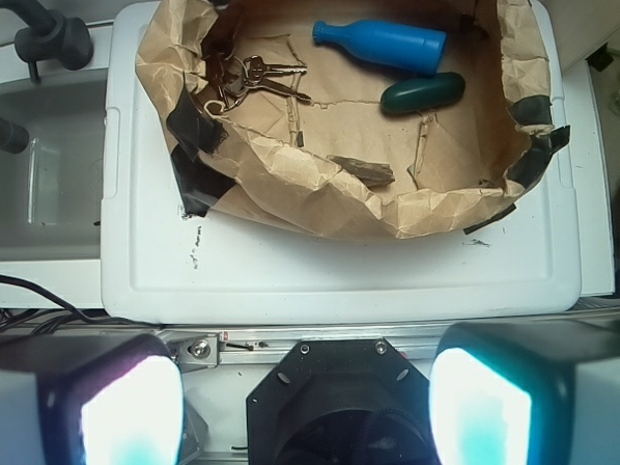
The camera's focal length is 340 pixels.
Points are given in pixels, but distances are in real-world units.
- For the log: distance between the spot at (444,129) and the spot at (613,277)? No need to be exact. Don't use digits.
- two hundred fifteen millimetres
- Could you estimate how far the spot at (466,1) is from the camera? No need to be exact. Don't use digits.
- two hundred thirty-eight millimetres
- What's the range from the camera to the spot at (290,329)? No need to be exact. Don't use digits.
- two hundred ninety-two millimetres
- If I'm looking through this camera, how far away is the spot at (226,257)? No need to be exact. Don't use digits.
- two hundred ninety-three millimetres
